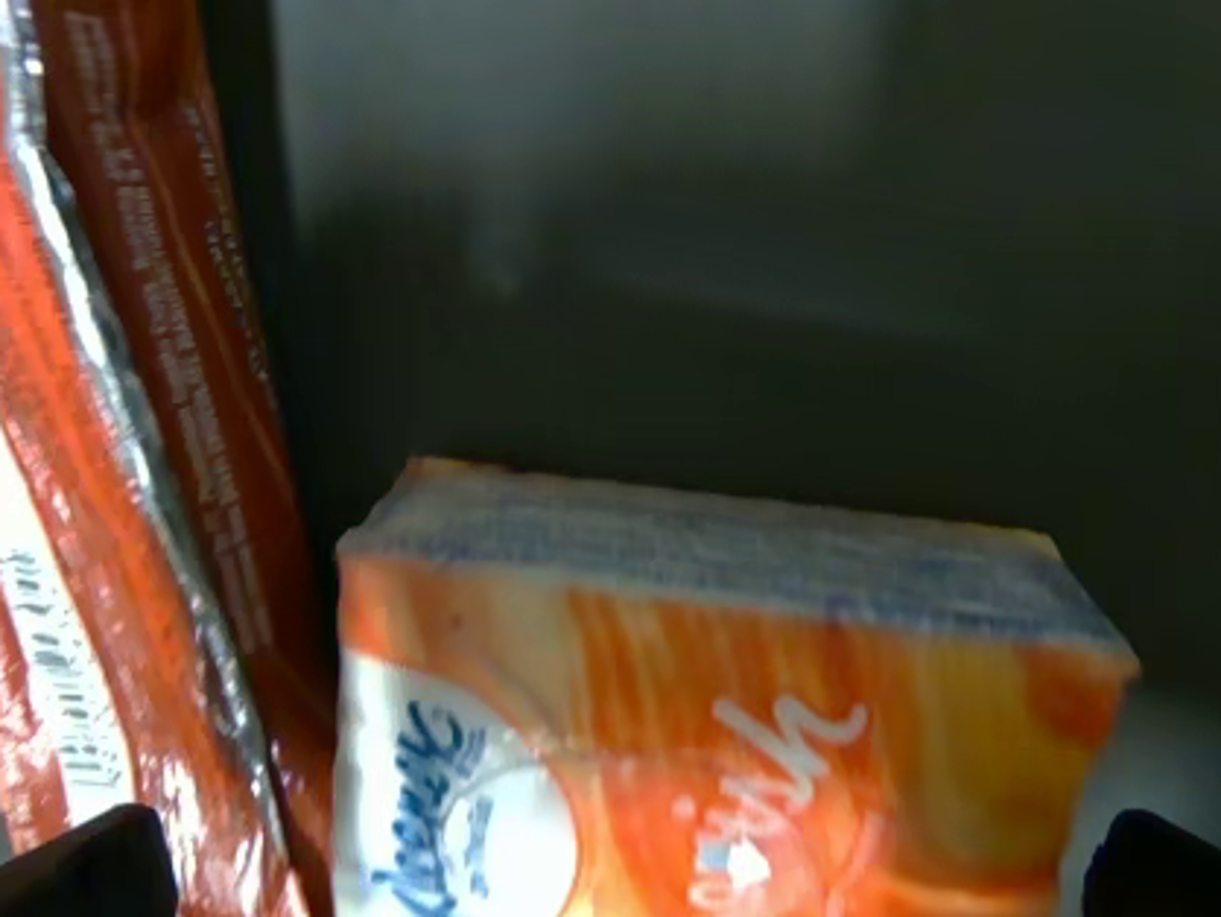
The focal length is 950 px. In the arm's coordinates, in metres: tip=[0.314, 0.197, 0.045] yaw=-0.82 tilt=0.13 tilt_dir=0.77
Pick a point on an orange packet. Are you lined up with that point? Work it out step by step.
Orange packet: at (728, 716)
Spot straight below the gripper: (612, 863)
Offset right in the image ≈ 0.010 m
Offset up in the image ≈ 0.019 m
Image right, in the arm's axes = (cos(yaw), sin(yaw)) = (cos(-0.82), sin(-0.82)) = (0.682, -0.731)
Image up, in the arm's axes = (-sin(yaw), cos(yaw)) = (0.731, 0.682)
Move = offset right × image right + offset up × image up = 0.010 × (0.682, -0.731) + 0.019 × (0.731, 0.682) = (0.021, 0.006) m
Goal = tip + move = (0.314, 0.197) + (0.021, 0.006) = (0.335, 0.203) m
Distance to move = √(0.021² + 0.006²) = 0.022 m
Lined up (within 0.02 m)? 0.022 ≥ 0.02, so no
